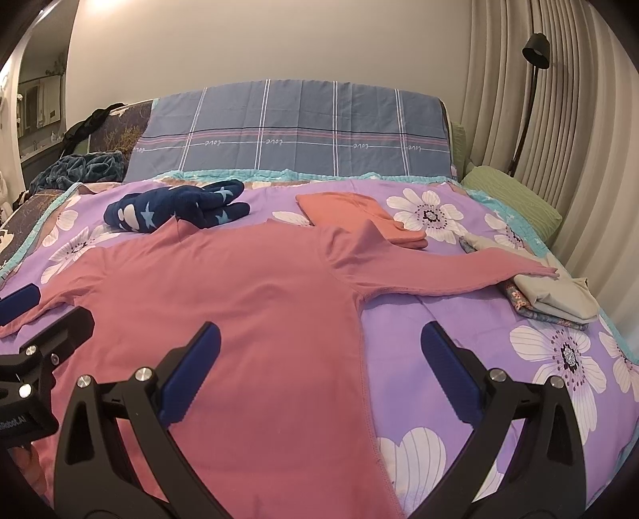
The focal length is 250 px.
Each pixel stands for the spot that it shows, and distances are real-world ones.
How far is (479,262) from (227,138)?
952 millimetres

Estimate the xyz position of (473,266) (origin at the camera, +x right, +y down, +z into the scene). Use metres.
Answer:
(0.241, 0.020, 0.334)

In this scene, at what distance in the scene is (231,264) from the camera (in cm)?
33.3

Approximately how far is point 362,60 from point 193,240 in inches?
49.38

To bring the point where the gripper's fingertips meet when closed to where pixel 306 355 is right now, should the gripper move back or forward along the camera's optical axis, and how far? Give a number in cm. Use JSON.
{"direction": "forward", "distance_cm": 9.3}

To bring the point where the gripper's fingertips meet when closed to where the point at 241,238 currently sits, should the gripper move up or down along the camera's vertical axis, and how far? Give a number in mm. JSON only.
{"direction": "up", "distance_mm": 62}

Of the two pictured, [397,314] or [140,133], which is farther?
[140,133]

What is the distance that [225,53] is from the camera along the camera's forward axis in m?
0.885

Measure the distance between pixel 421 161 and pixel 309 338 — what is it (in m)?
1.002

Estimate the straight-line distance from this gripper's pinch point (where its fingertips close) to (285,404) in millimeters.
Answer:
111

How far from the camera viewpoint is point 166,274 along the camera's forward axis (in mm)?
304

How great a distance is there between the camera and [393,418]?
169 millimetres

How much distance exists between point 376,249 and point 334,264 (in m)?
0.084

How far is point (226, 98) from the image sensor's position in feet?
2.893

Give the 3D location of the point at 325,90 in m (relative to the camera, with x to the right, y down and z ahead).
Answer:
(0.025, -0.740, 0.936)

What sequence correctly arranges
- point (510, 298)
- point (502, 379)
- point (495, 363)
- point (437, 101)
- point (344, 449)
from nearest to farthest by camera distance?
point (502, 379) → point (344, 449) → point (495, 363) → point (510, 298) → point (437, 101)

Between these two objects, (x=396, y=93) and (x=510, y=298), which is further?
(x=396, y=93)

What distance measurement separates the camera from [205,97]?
87.4cm

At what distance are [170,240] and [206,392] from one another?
11.08 inches

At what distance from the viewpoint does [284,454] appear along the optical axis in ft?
0.471

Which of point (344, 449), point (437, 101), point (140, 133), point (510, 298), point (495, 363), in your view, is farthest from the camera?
point (437, 101)

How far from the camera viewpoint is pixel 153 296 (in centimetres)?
27.2

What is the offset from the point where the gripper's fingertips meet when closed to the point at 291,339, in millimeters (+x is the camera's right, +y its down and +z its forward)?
(-30, 51, 109)

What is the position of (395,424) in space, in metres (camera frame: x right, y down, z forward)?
(0.063, 0.144, 0.164)

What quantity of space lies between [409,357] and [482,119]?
4.784 feet

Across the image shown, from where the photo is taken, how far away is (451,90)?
3.583 ft

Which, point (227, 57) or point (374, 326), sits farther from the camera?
point (227, 57)
